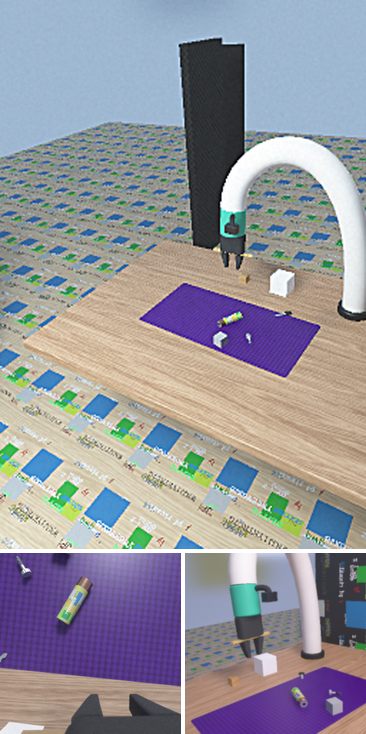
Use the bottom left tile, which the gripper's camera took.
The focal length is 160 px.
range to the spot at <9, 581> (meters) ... 0.24
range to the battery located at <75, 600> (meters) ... 0.22
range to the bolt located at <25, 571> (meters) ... 0.23
